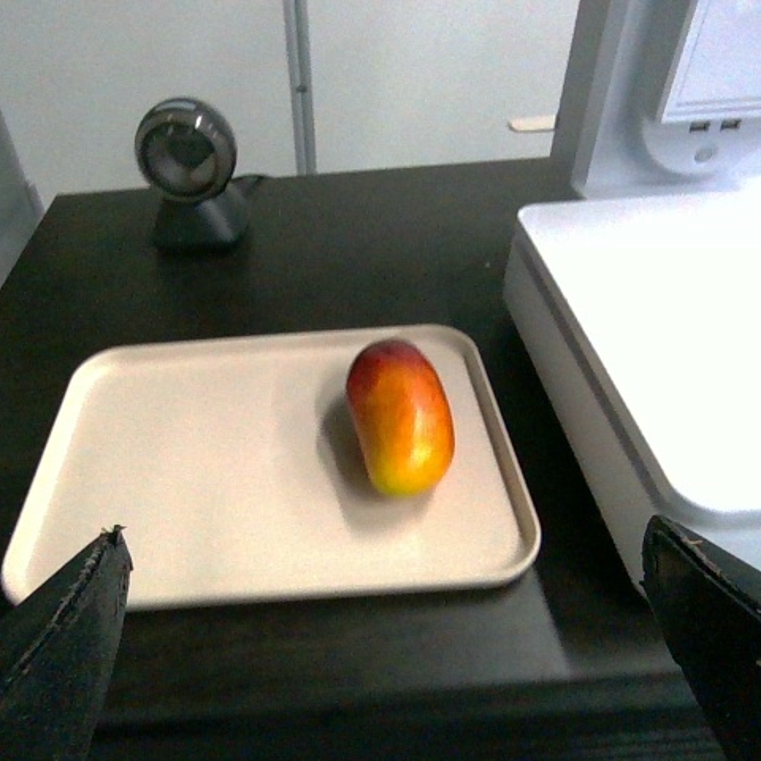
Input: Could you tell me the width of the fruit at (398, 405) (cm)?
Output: 5.7cm
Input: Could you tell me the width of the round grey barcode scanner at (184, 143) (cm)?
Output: 8.0cm
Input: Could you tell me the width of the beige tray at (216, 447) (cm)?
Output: 30.2cm
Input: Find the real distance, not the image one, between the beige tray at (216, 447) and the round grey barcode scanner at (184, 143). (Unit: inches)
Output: 11.8in
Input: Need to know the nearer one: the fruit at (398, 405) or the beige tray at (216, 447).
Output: The fruit
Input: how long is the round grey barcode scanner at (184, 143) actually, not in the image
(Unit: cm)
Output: 13.1cm
